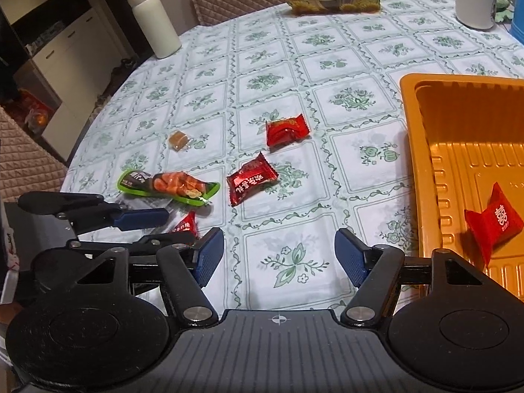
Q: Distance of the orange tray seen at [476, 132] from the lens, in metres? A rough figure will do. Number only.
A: 0.22
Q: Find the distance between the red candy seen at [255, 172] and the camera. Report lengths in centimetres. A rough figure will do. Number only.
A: 27
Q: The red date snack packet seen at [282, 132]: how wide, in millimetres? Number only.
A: 25
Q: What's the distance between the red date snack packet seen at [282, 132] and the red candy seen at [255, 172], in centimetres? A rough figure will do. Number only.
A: 5
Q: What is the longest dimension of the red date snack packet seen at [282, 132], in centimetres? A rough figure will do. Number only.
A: 5
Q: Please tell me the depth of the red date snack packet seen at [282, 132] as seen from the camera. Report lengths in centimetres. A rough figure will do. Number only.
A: 29
